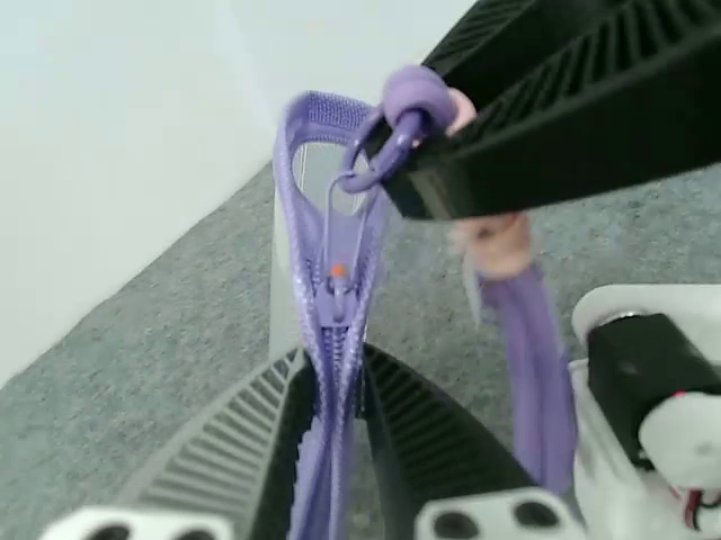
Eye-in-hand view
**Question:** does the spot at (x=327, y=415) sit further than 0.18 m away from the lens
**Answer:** No

